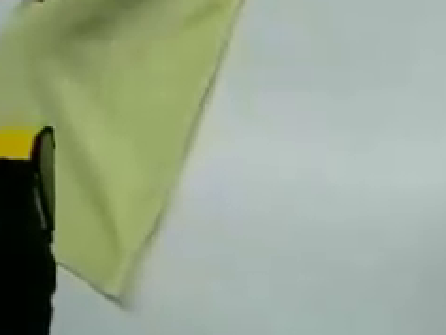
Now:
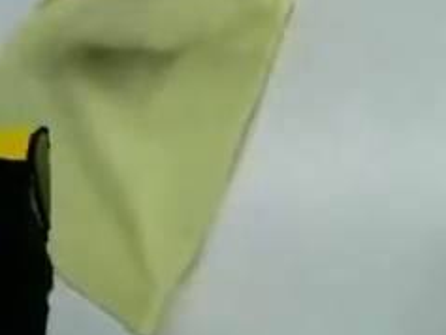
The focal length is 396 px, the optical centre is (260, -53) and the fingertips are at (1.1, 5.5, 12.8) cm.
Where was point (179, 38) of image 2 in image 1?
[141, 34]
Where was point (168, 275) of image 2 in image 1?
[134, 241]
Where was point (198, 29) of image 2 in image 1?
[158, 24]
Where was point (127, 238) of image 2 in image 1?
[100, 215]
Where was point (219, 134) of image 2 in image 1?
[176, 112]
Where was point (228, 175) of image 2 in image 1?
[186, 148]
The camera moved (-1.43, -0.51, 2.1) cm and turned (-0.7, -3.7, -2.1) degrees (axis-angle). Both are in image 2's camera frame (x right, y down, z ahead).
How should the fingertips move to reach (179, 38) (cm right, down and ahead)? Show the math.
In image 1: (141, 34)
Lens distortion: small
Corrected for the turn = (141, 34) rotated by (0.7, 3.7, 2.1) degrees = (166, 24)
Parallax in y = 24 - 38 = -14 px
Pixels from centre = 24 - (-53) = 77 px
Depth = (focal length * move down - pixels from centre * move ahead) / parallax = (396 * (-0.51) - 77 * 2.1) / (-14) = (-201.96 - 161.7) / (-14) = -363.66 / (-14) = 26.0 cm
Right of the camera ~ -5.5 cm
Down from the camera ~ 6.2 cm
From the fingertips = (right, down, depth) - fingertips = (-5.5, 6.2, 26.0) - (1.1, 5.5, 12.8) = (-6.6, 0.7, 13.2) cm
Would the fingertips close on that exact spot? no
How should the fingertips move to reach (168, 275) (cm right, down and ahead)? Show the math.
In image 1: (134, 241)
Lens distortion: too large to triangulate
Depth ~ 11.4 cm
Right of the camera ~ -3.7 cm
Down from the camera ~ 13.0 cm
From the fingertips = (right, down, depth) - fingertips = (-3.7, 13.0, 11.4) - (1.1, 5.5, 12.8) = (-4.8, 7.5, -1.4) cm
Would the fingertips close on that exact spot? no
